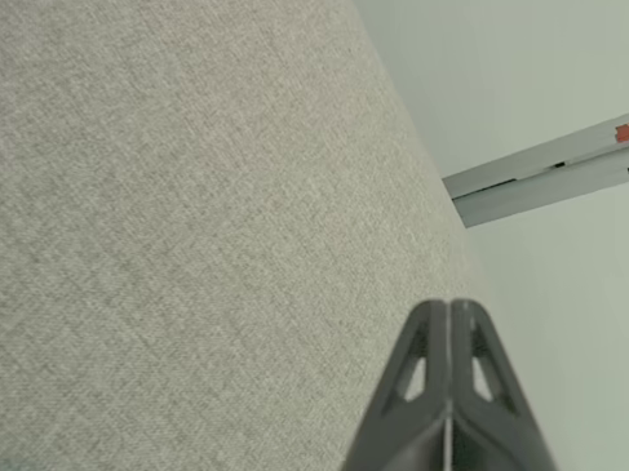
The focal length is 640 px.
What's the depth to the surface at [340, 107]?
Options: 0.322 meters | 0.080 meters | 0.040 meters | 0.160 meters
0.322 meters

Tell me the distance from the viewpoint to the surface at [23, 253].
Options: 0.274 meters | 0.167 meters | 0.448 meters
0.167 meters

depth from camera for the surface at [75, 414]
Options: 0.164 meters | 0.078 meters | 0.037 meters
0.164 meters

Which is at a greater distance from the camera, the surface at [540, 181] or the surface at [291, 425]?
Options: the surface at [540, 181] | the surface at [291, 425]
the surface at [540, 181]

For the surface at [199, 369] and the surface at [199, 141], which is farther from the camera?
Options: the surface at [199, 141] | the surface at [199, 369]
the surface at [199, 141]

